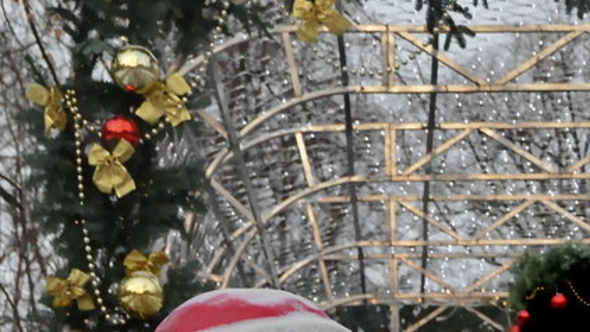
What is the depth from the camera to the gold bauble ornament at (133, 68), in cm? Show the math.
Edges: (111, 68), (161, 68)
True size across the line of sight ≈ 15.0 cm
Apparent size = 161 - 111 = 50 px
Focal length ≈ 1980 px
Depth = focal length · true size / apparent size = 1980 · 15.0 / 50 = 594.0 cm
